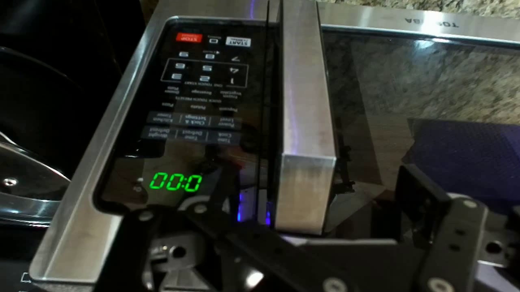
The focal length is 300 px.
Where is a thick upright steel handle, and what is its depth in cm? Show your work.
Position in the image: (306, 93)
Edges: (282, 116), (331, 117)
Apparent span = sqrt((331 - 282)^2 + (117 - 116)^2) = 49 px
Actual span: about 2.3 cm
Depth = focal length * actual span / apparent span = 300 * 2.3 / 49 = 14.1 cm
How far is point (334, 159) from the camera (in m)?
0.13
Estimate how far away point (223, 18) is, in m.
0.25
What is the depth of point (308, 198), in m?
0.14
